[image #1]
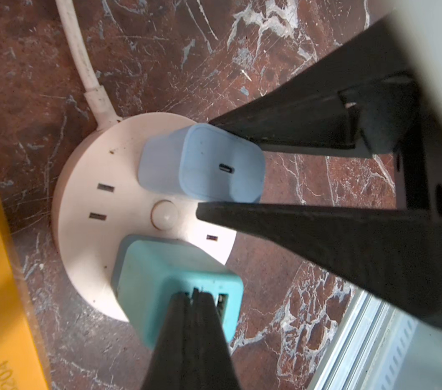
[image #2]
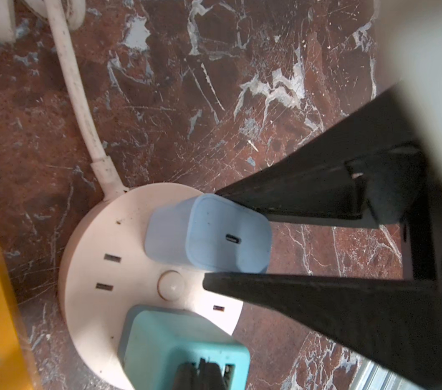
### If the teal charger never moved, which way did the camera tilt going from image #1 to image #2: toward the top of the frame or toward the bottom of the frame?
toward the top of the frame

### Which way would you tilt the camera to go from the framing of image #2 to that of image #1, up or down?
down

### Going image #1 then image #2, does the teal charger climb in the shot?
no

